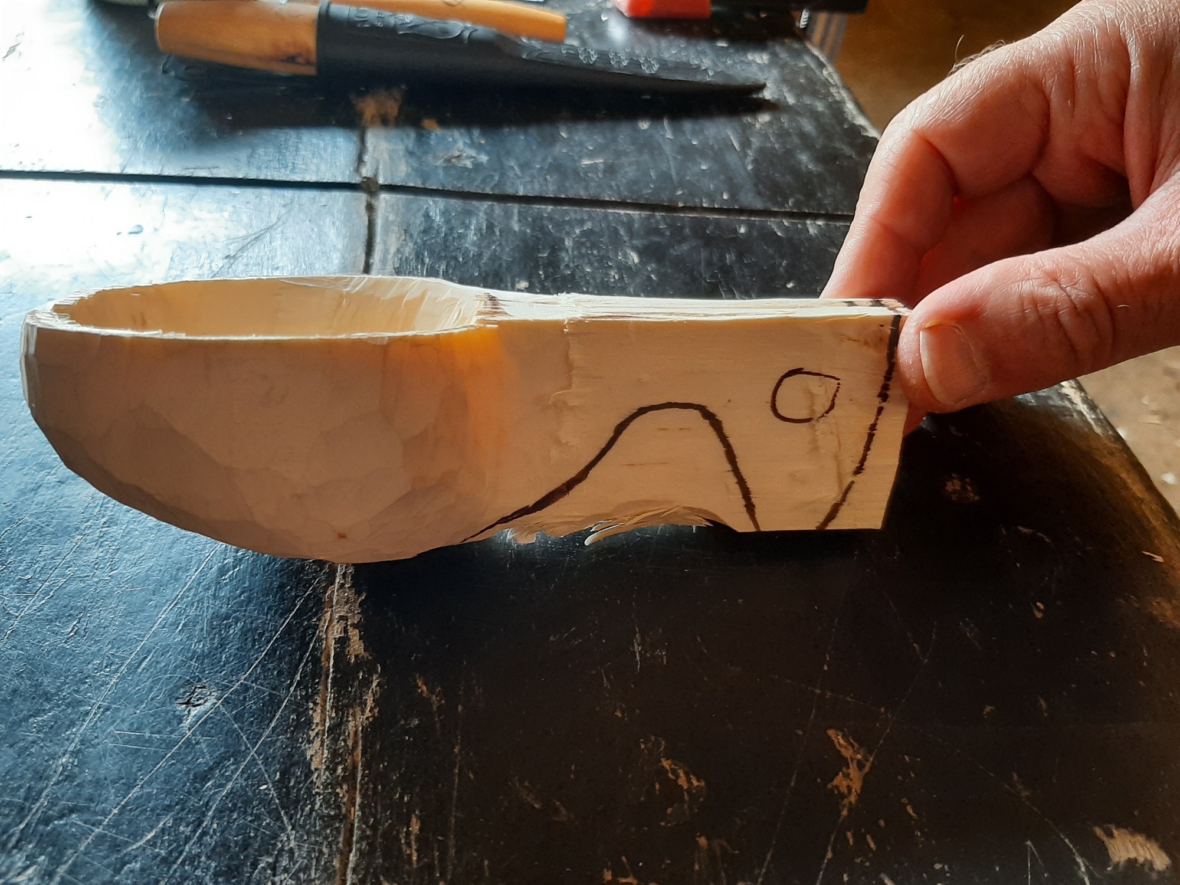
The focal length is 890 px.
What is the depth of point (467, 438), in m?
0.167
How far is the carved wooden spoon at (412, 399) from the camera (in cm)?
19.3
